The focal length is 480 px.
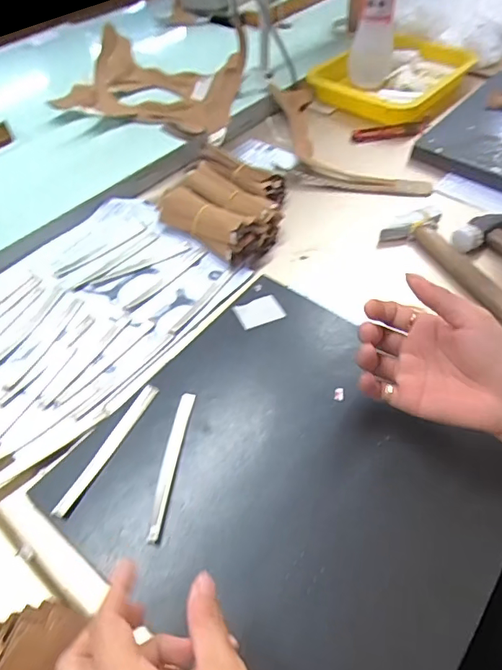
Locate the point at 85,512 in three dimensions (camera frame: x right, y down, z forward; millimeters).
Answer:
(-124, 132, 355)

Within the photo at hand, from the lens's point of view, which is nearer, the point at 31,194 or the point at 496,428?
the point at 496,428

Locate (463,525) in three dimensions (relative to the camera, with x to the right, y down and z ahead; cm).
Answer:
(15.5, 13.8, 34.5)

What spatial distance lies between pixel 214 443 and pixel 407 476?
0.154 metres

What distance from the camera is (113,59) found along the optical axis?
77.1 centimetres

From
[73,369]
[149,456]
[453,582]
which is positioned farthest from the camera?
[73,369]

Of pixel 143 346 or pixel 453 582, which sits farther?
pixel 143 346

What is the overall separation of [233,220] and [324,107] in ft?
1.214

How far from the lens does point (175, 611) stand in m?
0.314

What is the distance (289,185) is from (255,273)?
0.169 m

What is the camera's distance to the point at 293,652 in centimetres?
29.8

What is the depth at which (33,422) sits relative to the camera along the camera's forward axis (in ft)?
1.389

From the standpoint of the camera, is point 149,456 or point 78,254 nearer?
point 149,456

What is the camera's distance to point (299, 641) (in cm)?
30.2

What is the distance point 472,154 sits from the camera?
0.642 m

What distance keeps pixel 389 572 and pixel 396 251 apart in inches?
14.40

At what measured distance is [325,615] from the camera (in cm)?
31.1

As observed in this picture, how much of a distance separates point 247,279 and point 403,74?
1.721 feet

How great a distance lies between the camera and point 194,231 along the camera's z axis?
553 millimetres

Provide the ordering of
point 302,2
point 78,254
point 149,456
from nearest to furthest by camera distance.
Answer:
point 149,456 < point 78,254 < point 302,2

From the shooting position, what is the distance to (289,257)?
55.7 cm

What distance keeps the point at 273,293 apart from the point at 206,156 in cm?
24.6

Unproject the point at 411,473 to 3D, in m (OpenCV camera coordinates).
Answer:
(0.125, 0.108, 0.371)
